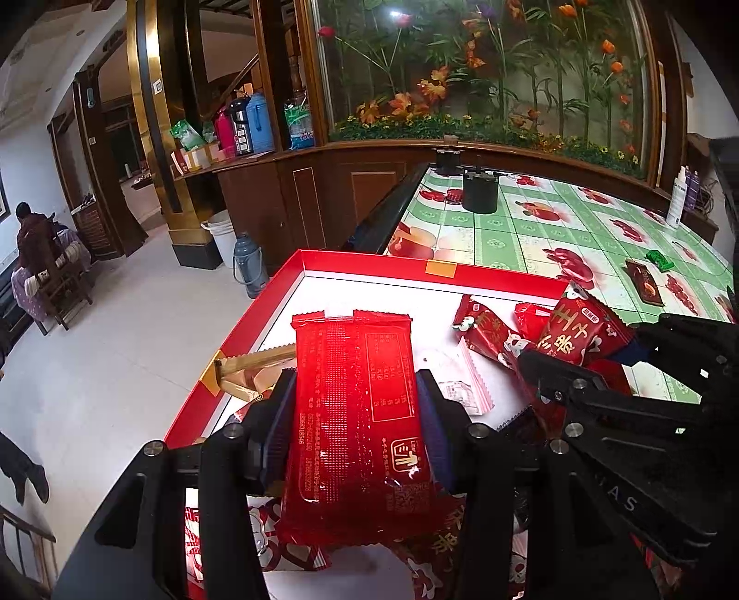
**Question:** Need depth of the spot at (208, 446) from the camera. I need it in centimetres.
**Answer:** 6.6

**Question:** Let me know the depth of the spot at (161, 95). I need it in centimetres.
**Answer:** 113.9

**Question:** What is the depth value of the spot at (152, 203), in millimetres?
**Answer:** 3229

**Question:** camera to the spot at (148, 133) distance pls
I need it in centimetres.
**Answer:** 135.1

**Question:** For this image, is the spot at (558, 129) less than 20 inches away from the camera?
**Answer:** no

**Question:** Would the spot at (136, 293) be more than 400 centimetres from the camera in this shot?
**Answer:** no

